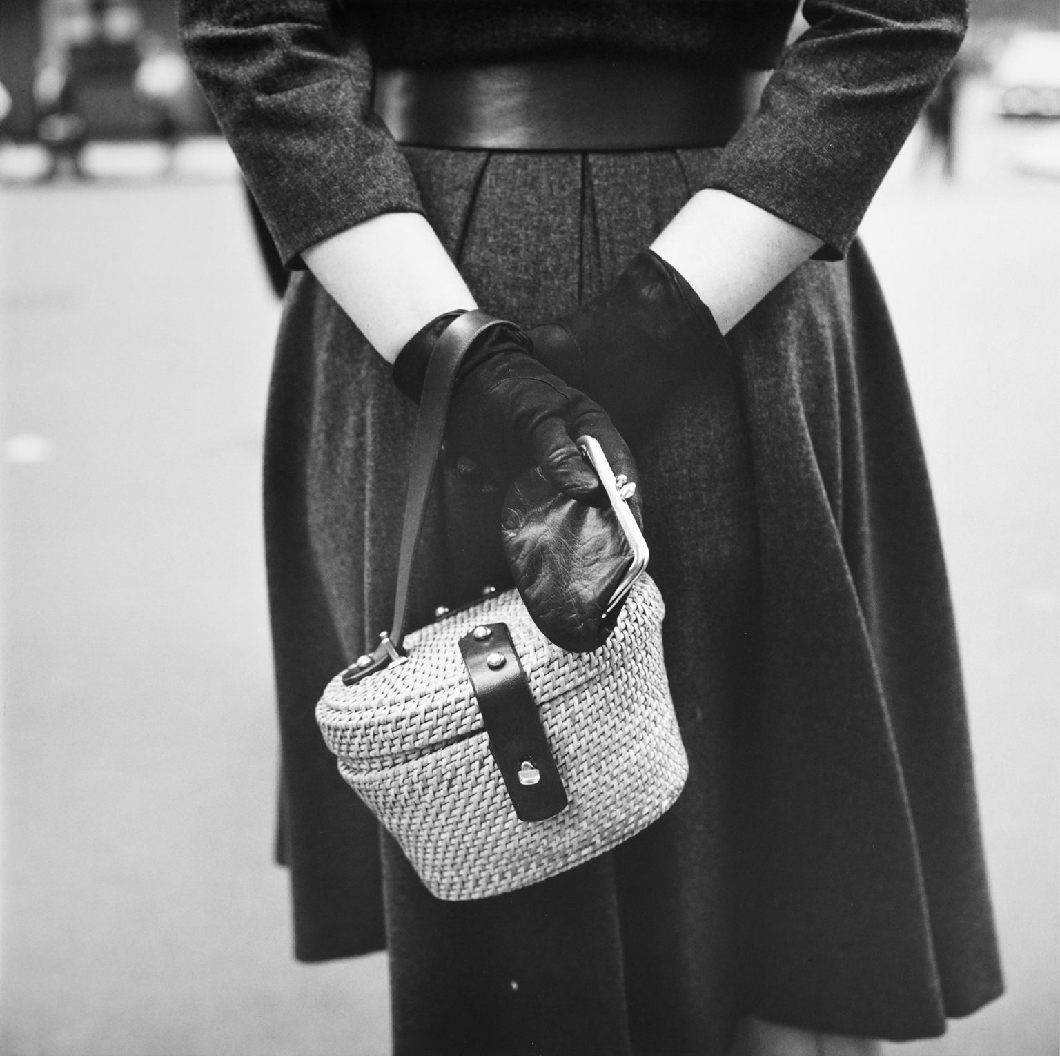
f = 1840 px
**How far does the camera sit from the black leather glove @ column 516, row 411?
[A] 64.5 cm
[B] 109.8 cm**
B

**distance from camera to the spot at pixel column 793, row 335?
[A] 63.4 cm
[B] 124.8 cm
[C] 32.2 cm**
B

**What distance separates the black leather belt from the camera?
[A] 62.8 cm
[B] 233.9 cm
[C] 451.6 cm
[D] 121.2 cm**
D

